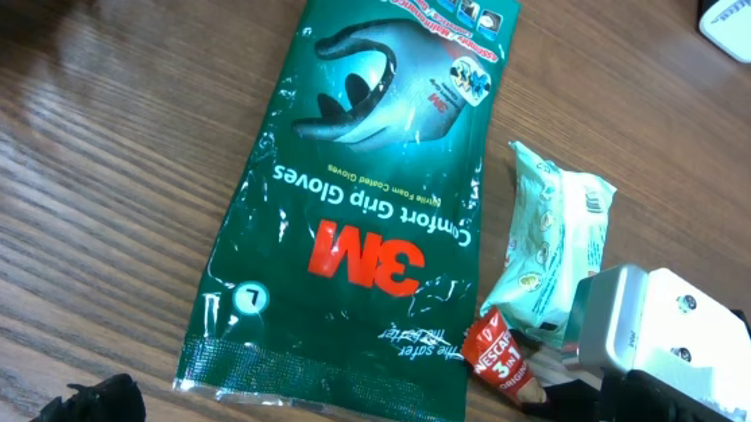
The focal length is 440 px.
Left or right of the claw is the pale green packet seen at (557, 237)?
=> right
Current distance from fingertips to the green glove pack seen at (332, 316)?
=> around 12.0 cm
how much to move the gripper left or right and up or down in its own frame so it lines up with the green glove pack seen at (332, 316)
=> 2.7 cm to the left; 5.2 cm down
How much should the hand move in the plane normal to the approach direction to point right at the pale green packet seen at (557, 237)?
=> 9.6 cm to the right; 3.4 cm down
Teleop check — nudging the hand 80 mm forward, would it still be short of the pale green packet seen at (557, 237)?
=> yes
